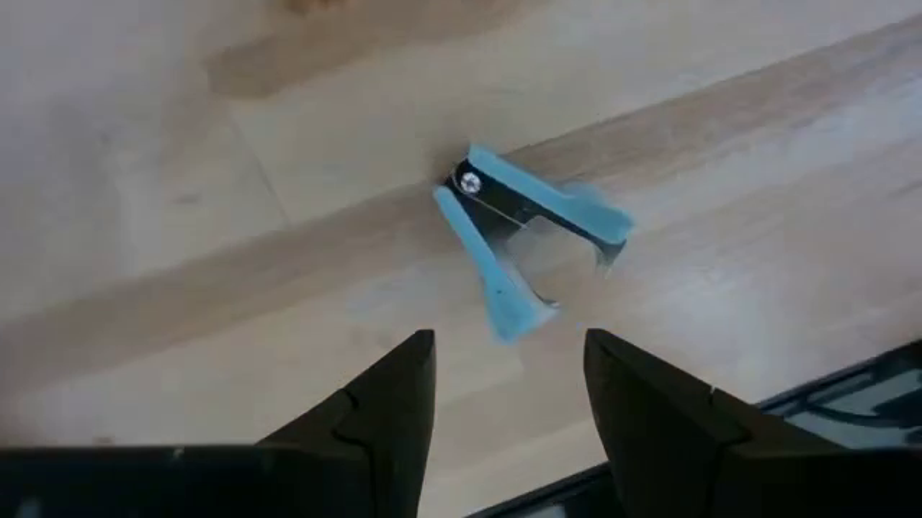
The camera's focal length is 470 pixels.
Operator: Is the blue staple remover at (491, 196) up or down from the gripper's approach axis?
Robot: up
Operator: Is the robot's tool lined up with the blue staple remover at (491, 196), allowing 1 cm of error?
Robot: nope
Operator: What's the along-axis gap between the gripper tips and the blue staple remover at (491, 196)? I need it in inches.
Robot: 1.1
